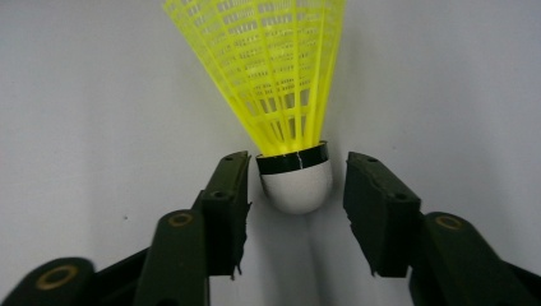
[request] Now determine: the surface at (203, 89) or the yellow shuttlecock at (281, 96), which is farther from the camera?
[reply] surface at (203, 89)
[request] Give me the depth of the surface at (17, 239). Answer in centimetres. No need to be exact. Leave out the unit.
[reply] 11
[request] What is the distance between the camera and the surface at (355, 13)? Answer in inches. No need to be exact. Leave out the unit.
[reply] 5
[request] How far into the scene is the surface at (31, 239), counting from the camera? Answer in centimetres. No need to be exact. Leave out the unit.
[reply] 11
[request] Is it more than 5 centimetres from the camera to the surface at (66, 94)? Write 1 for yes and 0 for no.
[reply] 1
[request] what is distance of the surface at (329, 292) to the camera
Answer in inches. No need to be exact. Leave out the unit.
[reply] 4
